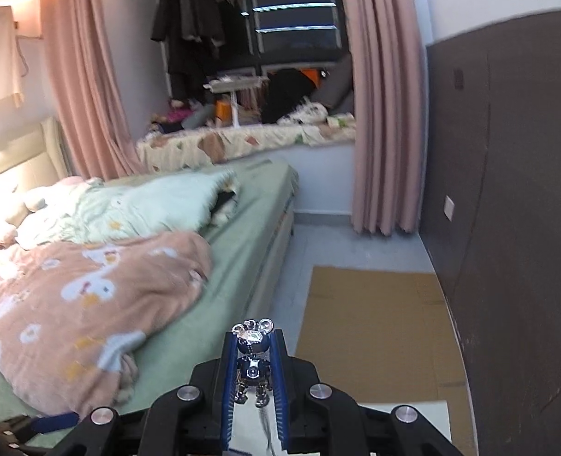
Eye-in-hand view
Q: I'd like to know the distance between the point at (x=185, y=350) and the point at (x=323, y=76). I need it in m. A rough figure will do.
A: Looks like 2.41 m.
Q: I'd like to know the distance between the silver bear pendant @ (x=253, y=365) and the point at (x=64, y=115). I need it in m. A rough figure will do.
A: Looks like 2.53 m.
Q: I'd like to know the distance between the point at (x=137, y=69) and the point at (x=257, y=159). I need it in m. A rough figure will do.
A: Looks like 1.37 m.
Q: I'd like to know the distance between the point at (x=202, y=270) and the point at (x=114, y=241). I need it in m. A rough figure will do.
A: Looks like 0.41 m.
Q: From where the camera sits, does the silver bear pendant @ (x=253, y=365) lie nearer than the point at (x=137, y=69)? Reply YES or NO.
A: YES
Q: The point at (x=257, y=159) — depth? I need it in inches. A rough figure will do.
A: Around 69 in.
